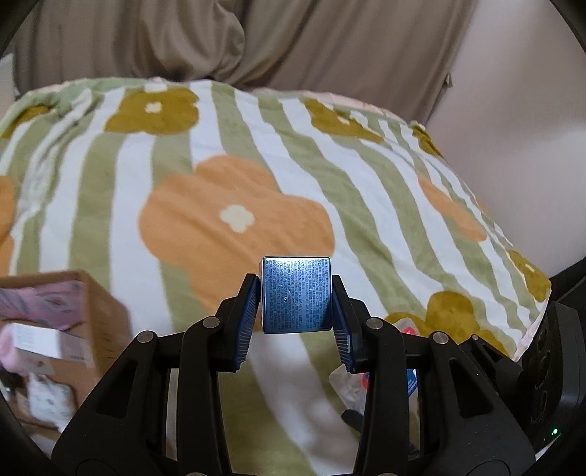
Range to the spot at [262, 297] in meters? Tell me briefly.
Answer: About 0.10 m.
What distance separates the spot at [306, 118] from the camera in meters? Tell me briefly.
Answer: 0.61 m, roughly.
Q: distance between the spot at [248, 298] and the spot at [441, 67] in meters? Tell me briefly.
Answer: roughly 1.43 m
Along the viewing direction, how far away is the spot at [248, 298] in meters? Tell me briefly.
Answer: About 0.09 m.
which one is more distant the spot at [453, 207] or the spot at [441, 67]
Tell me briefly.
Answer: It would be the spot at [441, 67].
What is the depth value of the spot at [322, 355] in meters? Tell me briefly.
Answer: I'd say 0.23 m.
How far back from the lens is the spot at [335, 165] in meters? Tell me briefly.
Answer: I'd say 0.44 m.
